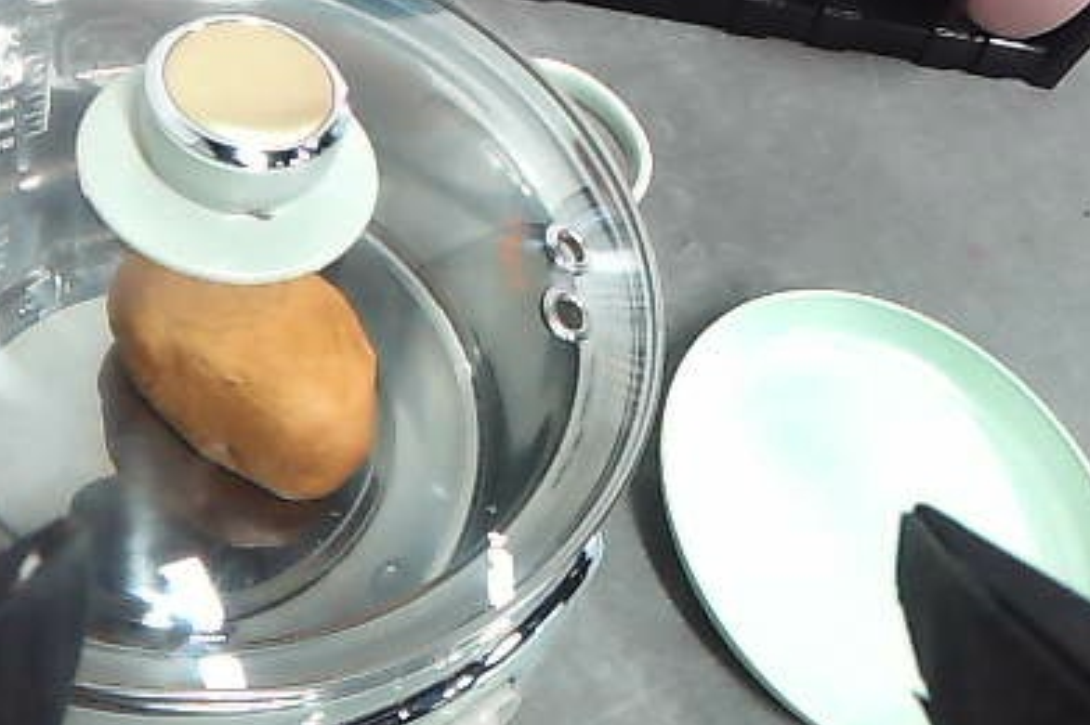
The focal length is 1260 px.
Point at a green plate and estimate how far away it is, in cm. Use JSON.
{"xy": [826, 411], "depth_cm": 54.6}
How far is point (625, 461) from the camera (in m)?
0.328
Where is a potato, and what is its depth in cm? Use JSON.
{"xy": [257, 369], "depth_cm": 35.3}
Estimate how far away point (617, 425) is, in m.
0.336
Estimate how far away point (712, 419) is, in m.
0.522
